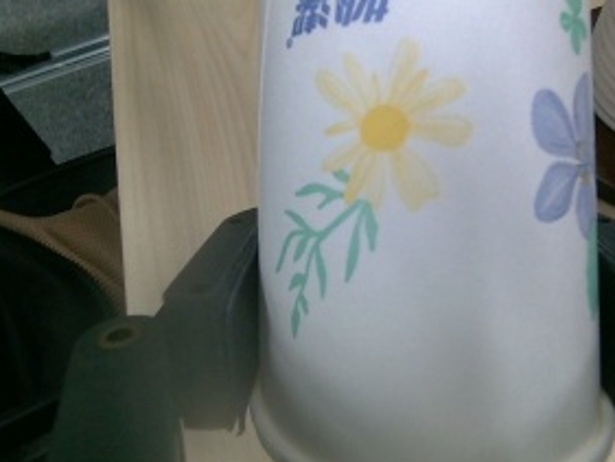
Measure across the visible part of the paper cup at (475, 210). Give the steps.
True size ≈ 4.2 cm
Edges: (261, 210), (594, 210)
Apparent size = 594 − 261 = 333 px
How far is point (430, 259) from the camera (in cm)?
5.1
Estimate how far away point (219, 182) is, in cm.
20.9
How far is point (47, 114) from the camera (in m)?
1.19
